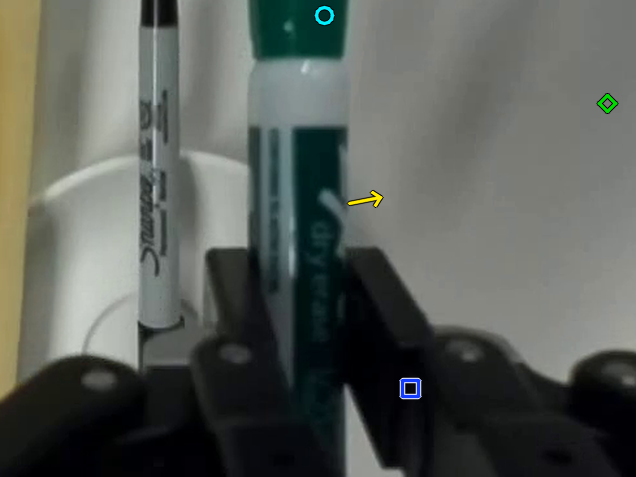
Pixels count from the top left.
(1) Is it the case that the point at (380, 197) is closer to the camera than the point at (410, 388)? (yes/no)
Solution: no
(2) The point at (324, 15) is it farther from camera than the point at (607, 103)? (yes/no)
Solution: no
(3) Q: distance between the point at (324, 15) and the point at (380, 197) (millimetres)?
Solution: ~141 mm
